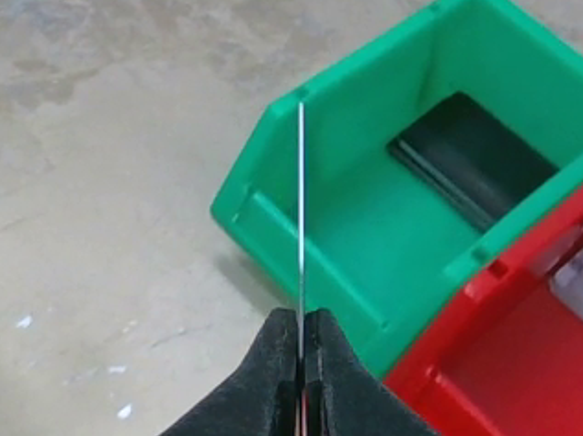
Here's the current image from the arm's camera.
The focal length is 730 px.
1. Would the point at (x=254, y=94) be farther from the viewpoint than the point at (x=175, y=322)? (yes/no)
yes
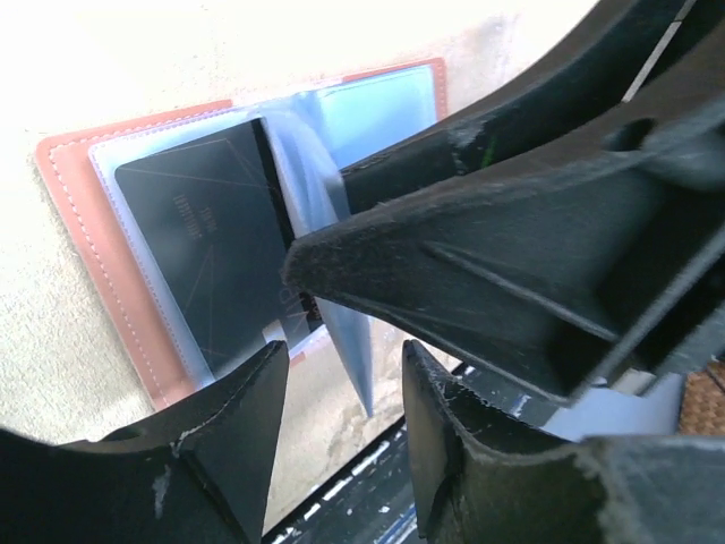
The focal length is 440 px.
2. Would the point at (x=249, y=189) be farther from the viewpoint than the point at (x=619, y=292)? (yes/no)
yes
